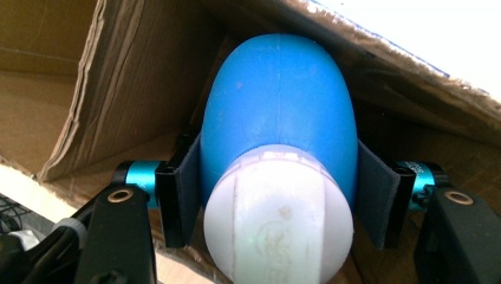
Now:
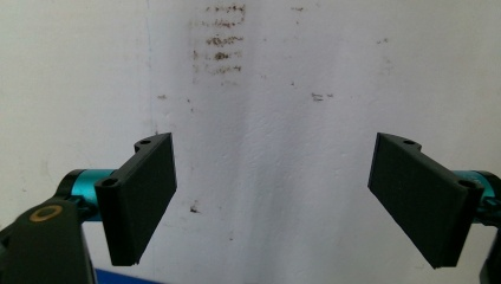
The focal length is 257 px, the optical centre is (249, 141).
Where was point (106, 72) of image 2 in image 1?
out of view
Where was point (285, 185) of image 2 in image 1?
out of view
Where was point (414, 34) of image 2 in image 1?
out of view
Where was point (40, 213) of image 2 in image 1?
on the gripper
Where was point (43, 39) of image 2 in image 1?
out of view
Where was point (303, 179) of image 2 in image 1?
out of view
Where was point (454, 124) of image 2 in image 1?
out of view
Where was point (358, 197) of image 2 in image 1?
out of view
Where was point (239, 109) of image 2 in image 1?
out of view
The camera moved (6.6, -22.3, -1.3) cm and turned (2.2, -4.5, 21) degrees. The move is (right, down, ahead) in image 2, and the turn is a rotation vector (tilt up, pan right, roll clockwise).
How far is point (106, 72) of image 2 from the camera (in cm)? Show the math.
Same point in image 1: out of view, so can't triangulate
Depth by eye ≈ 21.6 cm
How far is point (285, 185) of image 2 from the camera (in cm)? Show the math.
Same point in image 1: out of view, so can't triangulate
Depth by eye ≈ 21.1 cm
